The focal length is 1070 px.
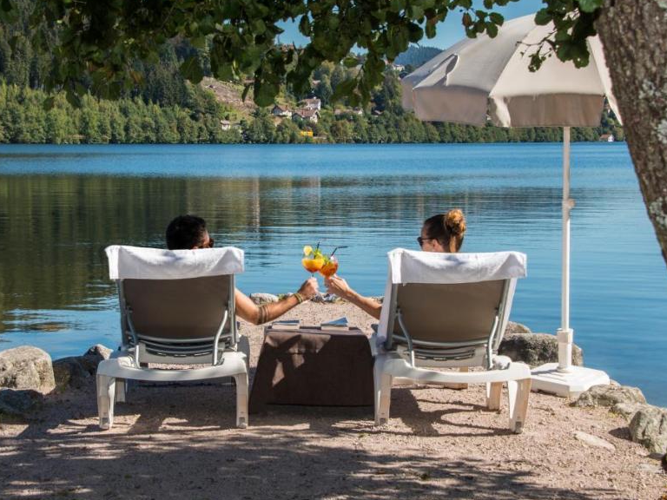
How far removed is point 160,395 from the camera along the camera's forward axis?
7936mm

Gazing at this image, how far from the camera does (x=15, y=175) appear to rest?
62807mm

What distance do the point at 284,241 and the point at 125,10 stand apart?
20.8m

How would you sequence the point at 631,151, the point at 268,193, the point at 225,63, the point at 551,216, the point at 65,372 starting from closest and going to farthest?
the point at 631,151 < the point at 225,63 < the point at 65,372 < the point at 551,216 < the point at 268,193

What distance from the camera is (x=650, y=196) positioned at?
117 inches

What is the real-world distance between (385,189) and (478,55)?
43.0 meters

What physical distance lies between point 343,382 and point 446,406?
2.69 ft

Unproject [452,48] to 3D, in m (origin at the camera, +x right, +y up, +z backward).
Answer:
(0.93, 1.57, -8.34)

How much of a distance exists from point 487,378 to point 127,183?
163 feet

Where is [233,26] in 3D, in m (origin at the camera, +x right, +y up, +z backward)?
(-0.46, 1.01, -4.84)

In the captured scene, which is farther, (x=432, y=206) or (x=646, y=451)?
(x=432, y=206)

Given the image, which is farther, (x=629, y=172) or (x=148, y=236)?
(x=629, y=172)

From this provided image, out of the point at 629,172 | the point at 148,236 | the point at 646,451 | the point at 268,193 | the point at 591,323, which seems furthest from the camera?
the point at 629,172

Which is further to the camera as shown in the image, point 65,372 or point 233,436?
point 65,372

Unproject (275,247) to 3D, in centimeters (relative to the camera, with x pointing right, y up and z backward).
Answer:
(-130, 5, -2404)

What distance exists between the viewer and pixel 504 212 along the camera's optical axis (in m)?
35.4

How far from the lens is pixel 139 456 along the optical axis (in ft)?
20.1

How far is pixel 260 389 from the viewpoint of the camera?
7301mm

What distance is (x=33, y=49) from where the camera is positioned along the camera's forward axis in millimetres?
4946

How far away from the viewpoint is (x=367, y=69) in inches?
206

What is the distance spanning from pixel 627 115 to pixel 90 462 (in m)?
4.01

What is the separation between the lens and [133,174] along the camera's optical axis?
68.5m

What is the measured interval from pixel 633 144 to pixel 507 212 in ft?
107
